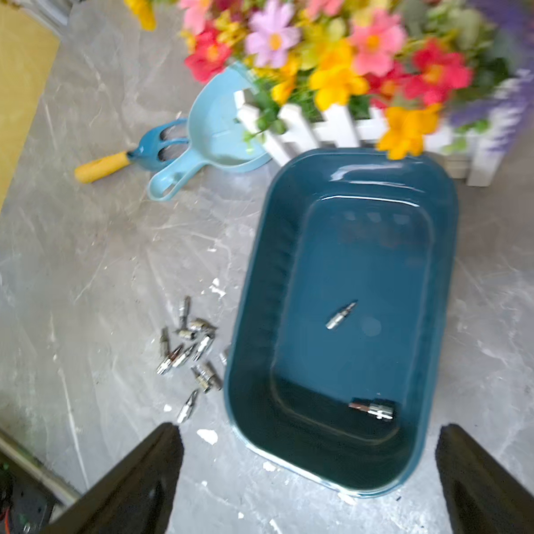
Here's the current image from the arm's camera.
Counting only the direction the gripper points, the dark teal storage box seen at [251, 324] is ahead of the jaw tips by 17.3 centimetres.
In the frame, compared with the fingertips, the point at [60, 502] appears lower.
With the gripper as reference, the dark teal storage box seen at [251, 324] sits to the left.
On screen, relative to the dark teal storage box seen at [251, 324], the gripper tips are lower.
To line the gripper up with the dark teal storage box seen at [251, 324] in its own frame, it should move 5.3 centimetres left and 8.7 centimetres down.
